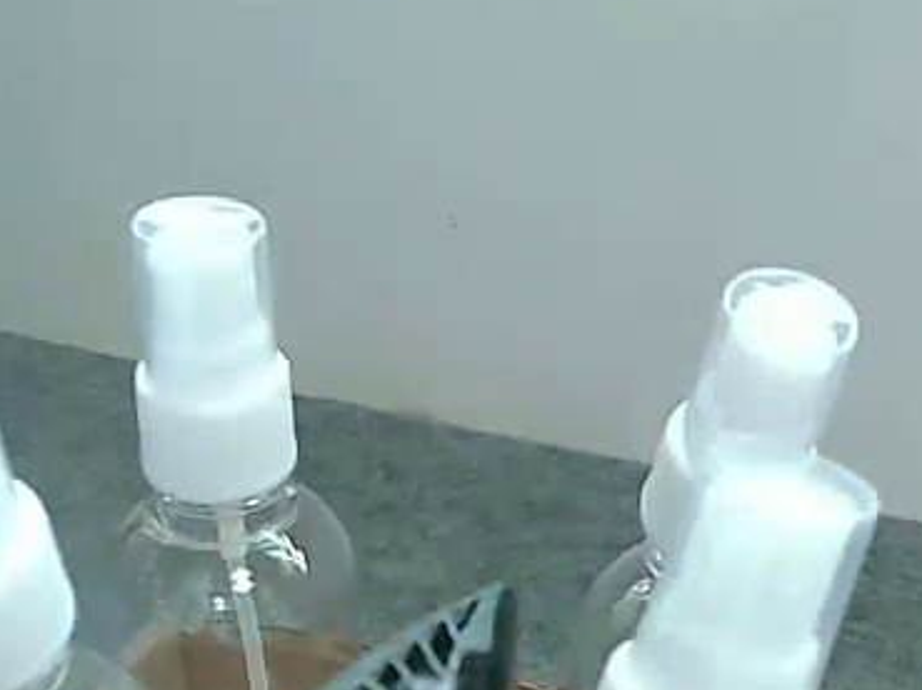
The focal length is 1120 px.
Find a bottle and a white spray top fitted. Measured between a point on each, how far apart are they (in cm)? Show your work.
Bottle: pixel (233, 551), depth ≈ 17.6 cm
White spray top fitted: pixel (211, 373), depth ≈ 15.9 cm
Gap in the image plane ≈ 2.7 cm
Depth gap = 17.6 − 15.9 = 1.7 cm
Total distance = √(gap in the image plane² + depth gap²) = √(2.7² + 1.7²) = 3.2 cm
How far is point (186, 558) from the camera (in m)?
0.174
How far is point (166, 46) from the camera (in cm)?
36.9
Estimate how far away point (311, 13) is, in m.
0.351
